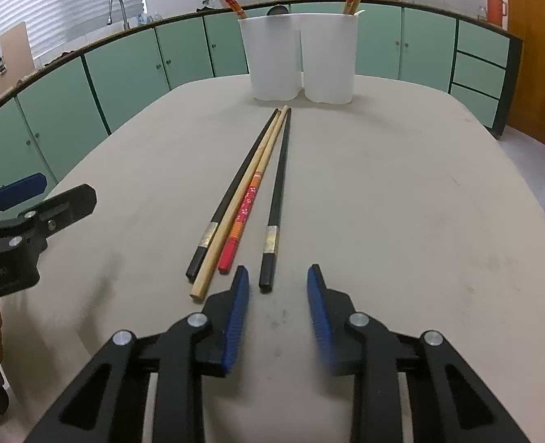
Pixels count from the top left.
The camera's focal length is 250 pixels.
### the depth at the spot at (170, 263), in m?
About 0.14 meters.

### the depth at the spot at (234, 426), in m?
About 0.08 meters.

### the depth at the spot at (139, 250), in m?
About 0.15 meters.

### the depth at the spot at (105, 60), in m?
About 0.93 meters.

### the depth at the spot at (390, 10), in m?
About 1.01 meters.

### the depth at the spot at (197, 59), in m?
About 1.44 meters.

